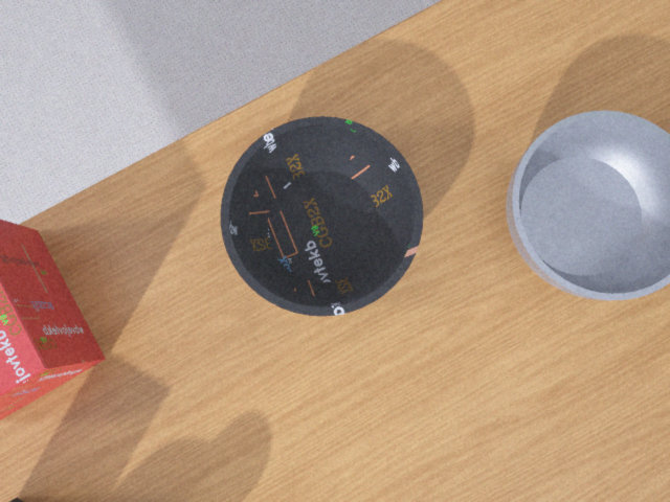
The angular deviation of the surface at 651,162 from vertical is 20°.
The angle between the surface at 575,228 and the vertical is 90°.
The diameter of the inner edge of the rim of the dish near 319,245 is 9.0 centimetres.
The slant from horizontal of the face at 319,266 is 0°.
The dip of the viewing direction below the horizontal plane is 83°.
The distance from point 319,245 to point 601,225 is 15.3 centimetres.
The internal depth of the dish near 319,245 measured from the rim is 3.5 centimetres.
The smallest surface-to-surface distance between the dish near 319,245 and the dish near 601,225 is 4.4 centimetres.
